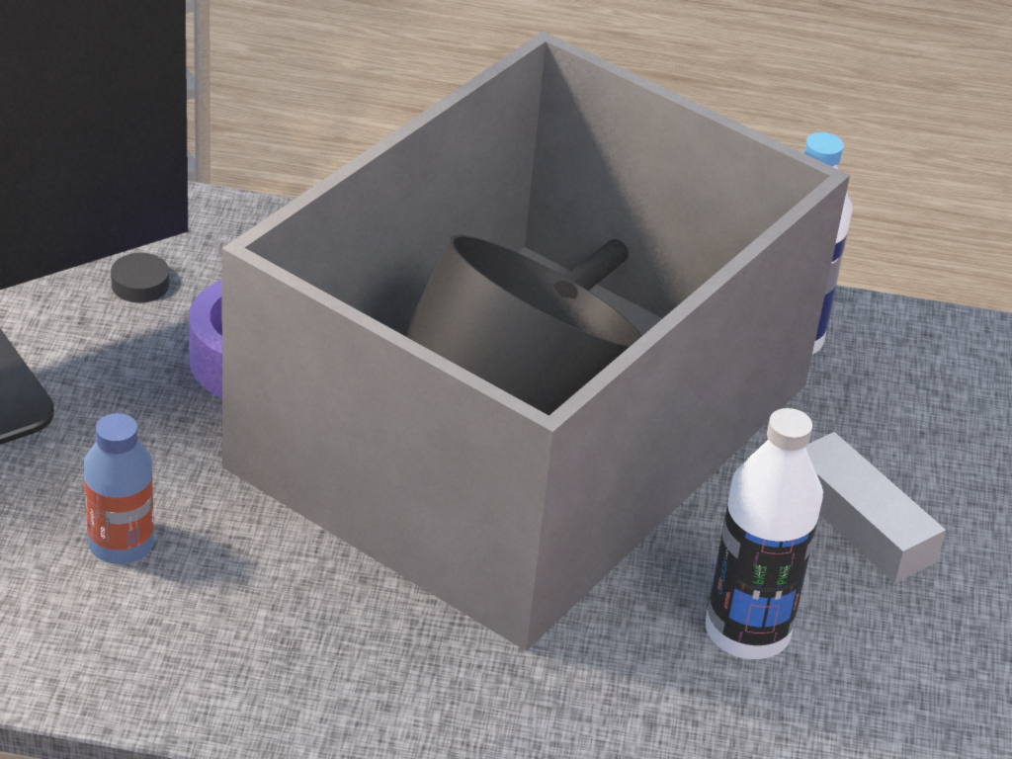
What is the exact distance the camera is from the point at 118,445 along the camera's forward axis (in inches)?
68.70

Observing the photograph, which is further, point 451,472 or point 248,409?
point 248,409

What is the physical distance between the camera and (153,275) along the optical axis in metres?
2.049

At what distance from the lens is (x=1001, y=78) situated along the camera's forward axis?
4027mm

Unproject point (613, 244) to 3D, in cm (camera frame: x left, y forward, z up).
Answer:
(-9.1, 204.6, 11.5)

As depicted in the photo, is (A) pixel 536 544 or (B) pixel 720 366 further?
(B) pixel 720 366

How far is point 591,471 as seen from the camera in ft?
5.649

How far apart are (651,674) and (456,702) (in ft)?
0.487

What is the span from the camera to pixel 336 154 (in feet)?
12.198

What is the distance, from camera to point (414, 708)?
1.726 metres

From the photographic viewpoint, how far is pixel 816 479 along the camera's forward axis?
1706mm

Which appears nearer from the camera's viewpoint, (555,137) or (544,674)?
(544,674)

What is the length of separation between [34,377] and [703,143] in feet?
1.888

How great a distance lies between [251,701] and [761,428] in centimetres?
51.1

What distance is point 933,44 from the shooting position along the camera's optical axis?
4090 millimetres

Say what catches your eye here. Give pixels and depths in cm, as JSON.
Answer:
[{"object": "bottle", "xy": [766, 543], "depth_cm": 170.8}, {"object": "cap", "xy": [139, 278], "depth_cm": 204.4}]

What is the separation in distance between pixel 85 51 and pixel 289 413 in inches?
12.38

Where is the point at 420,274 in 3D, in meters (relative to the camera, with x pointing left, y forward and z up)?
(0.071, 2.001, 0.088)
